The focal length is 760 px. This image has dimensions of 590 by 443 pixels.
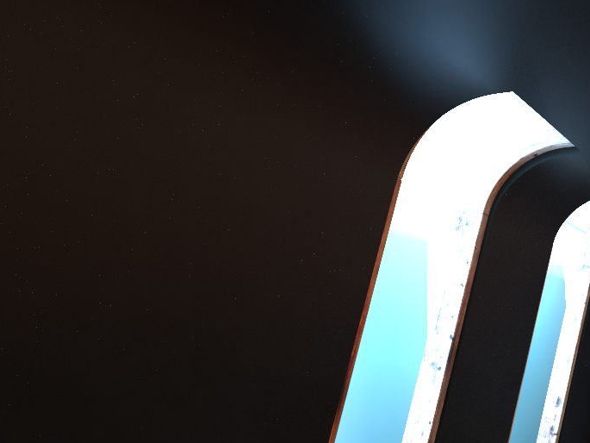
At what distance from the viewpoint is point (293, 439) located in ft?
12.4

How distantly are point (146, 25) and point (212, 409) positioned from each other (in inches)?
63.4

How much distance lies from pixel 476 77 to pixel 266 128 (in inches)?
45.4

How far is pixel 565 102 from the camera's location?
3.88 m

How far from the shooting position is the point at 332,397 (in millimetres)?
3995

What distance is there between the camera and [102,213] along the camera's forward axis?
8.23 feet

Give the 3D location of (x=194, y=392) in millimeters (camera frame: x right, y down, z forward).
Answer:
(-391, 655, 3107)

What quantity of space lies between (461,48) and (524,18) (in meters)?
0.40

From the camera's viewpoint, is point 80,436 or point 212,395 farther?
point 212,395

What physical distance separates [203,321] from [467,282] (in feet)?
8.66

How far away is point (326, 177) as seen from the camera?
3.50m

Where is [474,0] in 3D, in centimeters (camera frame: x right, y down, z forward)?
(67, -82, 271)

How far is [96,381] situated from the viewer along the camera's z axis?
268 centimetres

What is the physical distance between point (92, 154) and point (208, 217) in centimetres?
62

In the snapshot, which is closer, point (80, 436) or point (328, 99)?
point (80, 436)

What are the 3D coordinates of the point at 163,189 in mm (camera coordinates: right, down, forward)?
(-464, -117, 2696)

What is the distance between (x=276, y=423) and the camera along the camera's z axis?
11.9 feet

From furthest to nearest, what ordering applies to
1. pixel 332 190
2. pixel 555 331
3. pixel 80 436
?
1. pixel 555 331
2. pixel 332 190
3. pixel 80 436

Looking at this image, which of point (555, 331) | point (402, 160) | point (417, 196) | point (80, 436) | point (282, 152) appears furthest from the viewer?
point (555, 331)

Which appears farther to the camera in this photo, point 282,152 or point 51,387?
point 282,152

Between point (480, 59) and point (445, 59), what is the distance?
154 mm

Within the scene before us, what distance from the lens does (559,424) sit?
793 cm

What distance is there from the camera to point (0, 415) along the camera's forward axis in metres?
2.40
